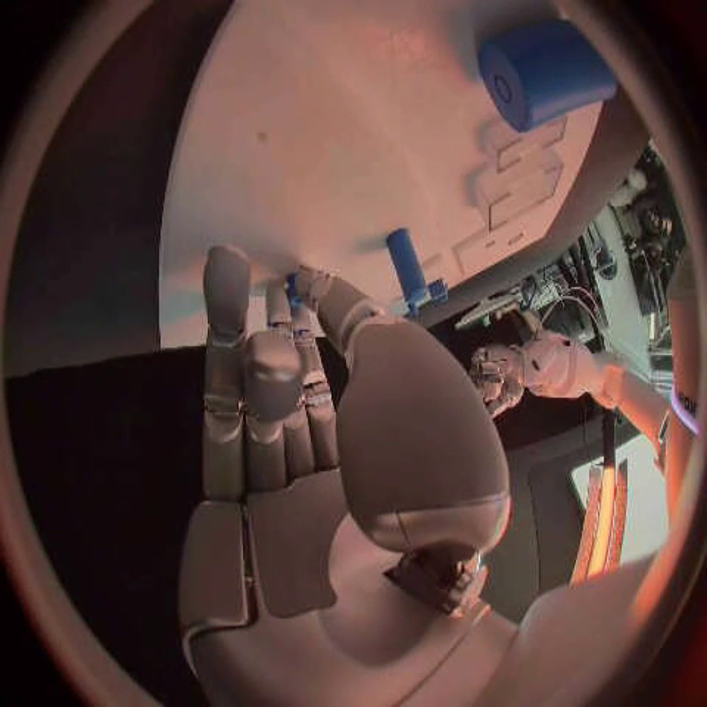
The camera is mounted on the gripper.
[request] Report the depth value at the blue peg at (405, 265).
[reply] About 4.6 in
[request] how far apart the blue peg at (405, 265) and pixel (426, 149)
[reply] About 2.2 in
[request] Is it pixel (277, 270) or pixel (517, 436) that's closer to the camera?
[reply] Pixel (277, 270)
[request] What's the z-distance of pixel (280, 252) from the camera?
[reply] About 4.4 in
[request] Which is at a greater distance from the camera, pixel (304, 190) or pixel (432, 264)?
[reply] Pixel (432, 264)
